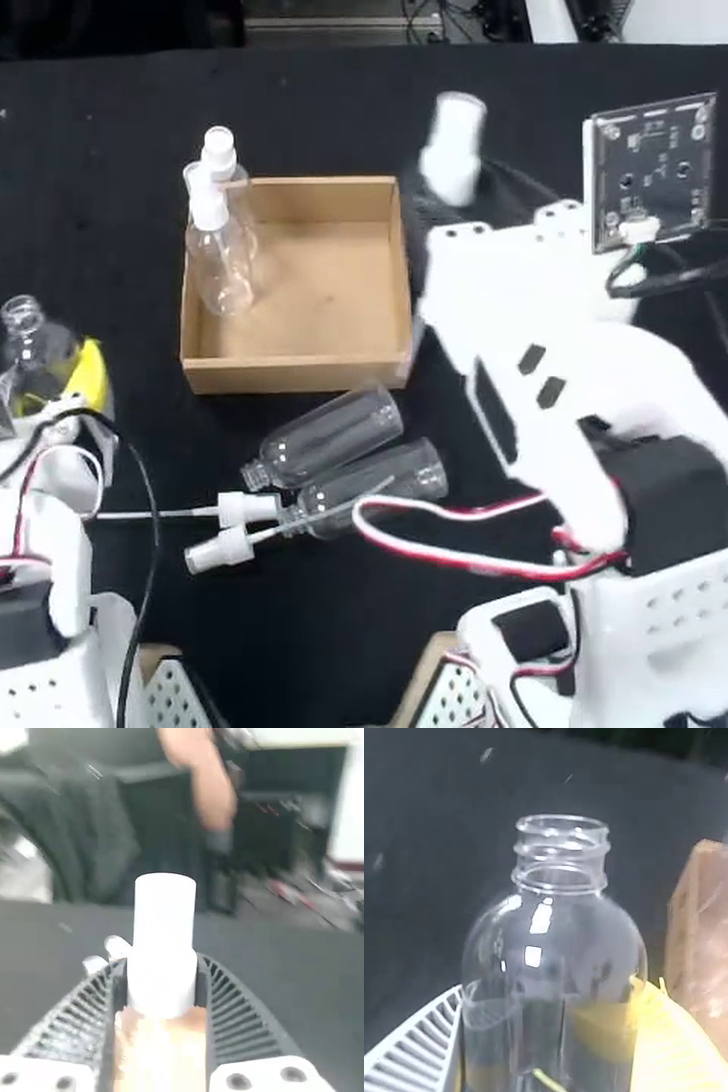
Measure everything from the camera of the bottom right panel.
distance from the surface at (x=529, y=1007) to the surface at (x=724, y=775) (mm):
422
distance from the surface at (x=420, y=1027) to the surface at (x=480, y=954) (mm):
21
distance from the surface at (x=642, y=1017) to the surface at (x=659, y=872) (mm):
251
